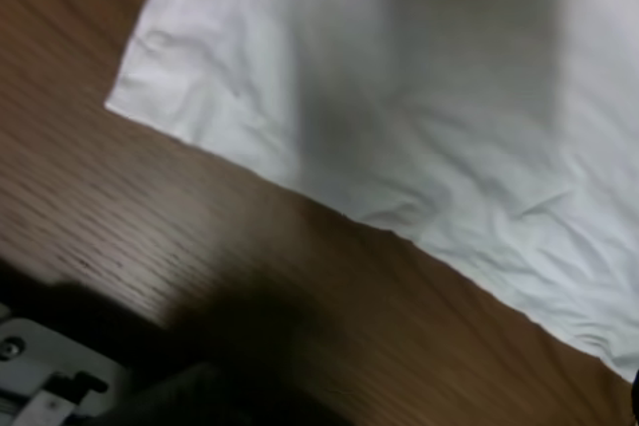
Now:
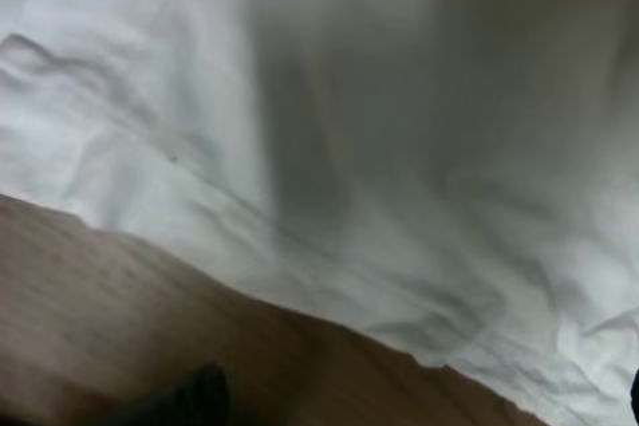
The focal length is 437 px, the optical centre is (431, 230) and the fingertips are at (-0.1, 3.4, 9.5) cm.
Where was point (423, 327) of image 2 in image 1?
[398, 212]
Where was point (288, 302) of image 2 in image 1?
[305, 191]
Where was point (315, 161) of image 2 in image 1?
[318, 96]
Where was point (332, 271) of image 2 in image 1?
[333, 172]
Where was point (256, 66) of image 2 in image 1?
[284, 39]
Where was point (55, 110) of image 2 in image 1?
[172, 66]
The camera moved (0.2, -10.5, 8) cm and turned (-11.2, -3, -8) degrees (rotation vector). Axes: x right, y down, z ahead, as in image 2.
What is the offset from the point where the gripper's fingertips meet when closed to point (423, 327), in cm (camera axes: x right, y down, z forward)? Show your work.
Match in image 1: (398, 212)
Lens distortion: small
Corrected for the turn = (398, 212) rotated by (11.2, 3, 8) degrees = (429, 122)
Parallax in y = 122 - 327 = -205 px
Pixels from centre = 122 - 230 = -108 px
Depth = (focal length * move down - pixels from centre * move ahead) / parallax = (437 * (-10.5) - (-108) * 8) / (-205) = (-4588.5 - (-864)) / (-205) = -3724.5 / (-205) = 18.2 cm
Right of the camera = (x - centre x) * depth / focal length = (423 - 431) * 18.2 / 437 = -0.3 cm
Down from the camera = (y - centre y) * depth / focal length = (327 - 230) * 18.2 / 437 = 4.0 cm
Offset = (right, down, depth) - fingertips = (-0.3, 4.0, 18.2) - (-0.1, 3.4, 9.5) = (-0.2, 0.6, 8.7) cm
Between the fingers? no
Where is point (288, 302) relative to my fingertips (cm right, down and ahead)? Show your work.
Match in image 1: (305, 191)
Lens distortion: small
Corrected for the turn = (305, 191) rotated by (11.2, 3, 8) degrees = (338, 87)
Parallax in y = 87 - 302 = -215 px
Pixels from centre = 87 - 230 = -143 px
Depth = (focal length * move down - pixels from centre * move ahead) / parallax = (437 * (-10.5) - (-143) * 8) / (-215) = (-4588.5 - (-1144)) / (-215) = -3444.5 / (-215) = 16.0 cm
Right of the camera = (x - centre x) * depth / focal length = (288 - 431) * 16.0 / 437 = -5.2 cm
Down from the camera = (y - centre y) * depth / focal length = (302 - 230) * 16.0 / 437 = 2.6 cm
Offset = (right, down, depth) - fingertips = (-5.2, 2.6, 16.0) - (-0.1, 3.4, 9.5) = (-5.1, -0.8, 6.5) cm
Between the fingers? no
